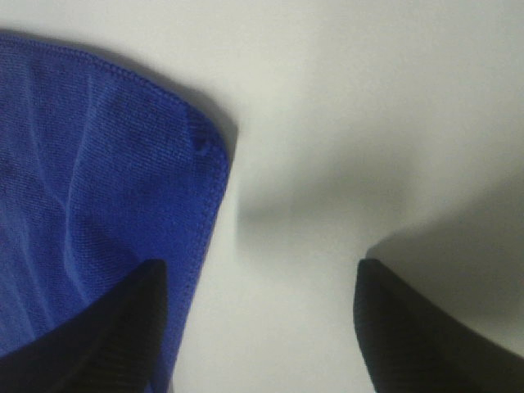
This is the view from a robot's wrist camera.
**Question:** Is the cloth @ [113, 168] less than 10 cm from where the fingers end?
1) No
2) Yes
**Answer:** 2) Yes

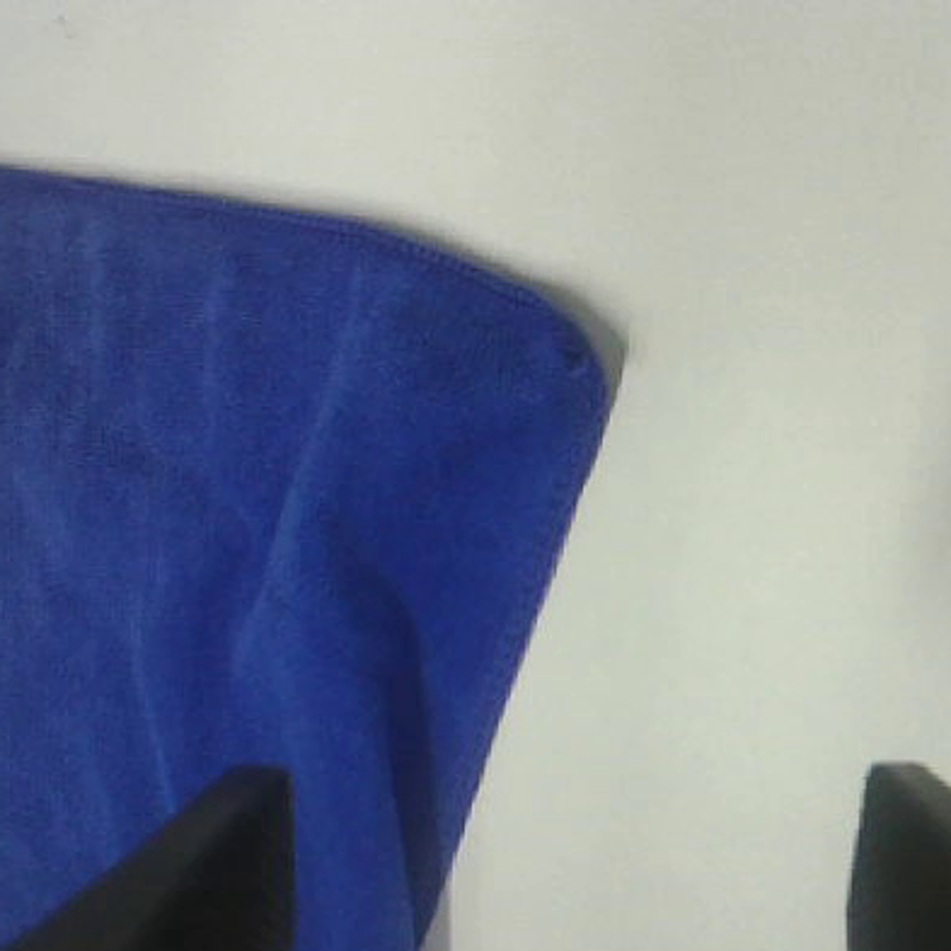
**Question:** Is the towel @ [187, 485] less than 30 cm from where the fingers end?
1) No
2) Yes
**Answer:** 2) Yes

